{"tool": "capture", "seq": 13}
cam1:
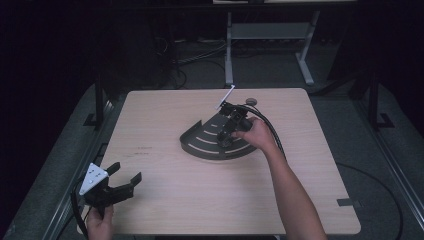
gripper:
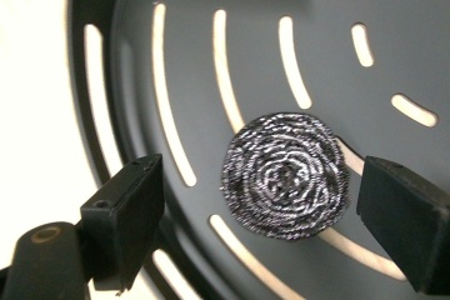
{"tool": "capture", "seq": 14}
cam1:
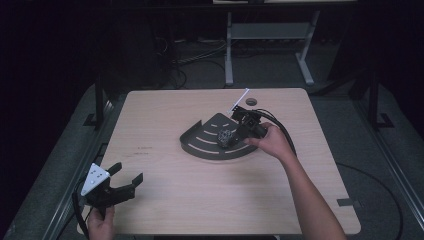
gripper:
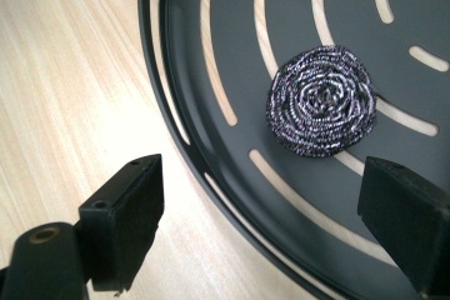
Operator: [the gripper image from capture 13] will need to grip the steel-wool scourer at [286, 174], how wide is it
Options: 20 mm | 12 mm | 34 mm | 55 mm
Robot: 55 mm
